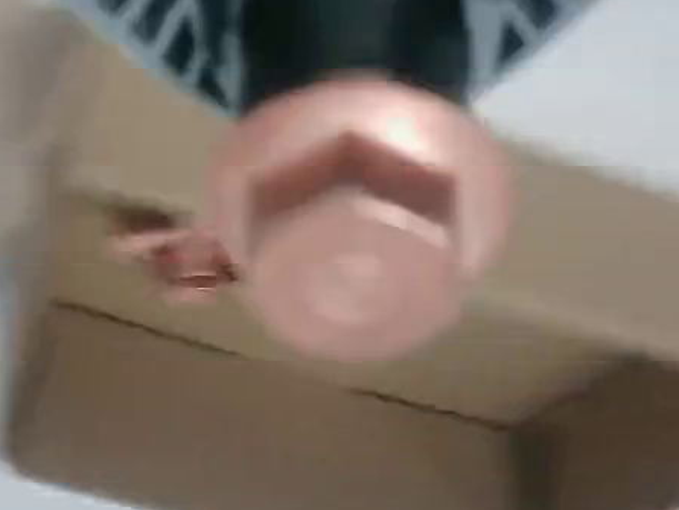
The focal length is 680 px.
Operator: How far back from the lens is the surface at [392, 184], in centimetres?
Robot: It's roughly 9.2 cm from the lens.
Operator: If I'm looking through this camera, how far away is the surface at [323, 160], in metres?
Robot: 0.091 m, roughly.
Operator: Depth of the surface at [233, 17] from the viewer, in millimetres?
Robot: Depth: 111 mm.
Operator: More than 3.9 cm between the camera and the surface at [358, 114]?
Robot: yes
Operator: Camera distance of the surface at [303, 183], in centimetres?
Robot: Estimated at 9.3 cm.
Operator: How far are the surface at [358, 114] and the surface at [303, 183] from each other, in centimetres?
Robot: Approximately 1.2 cm.
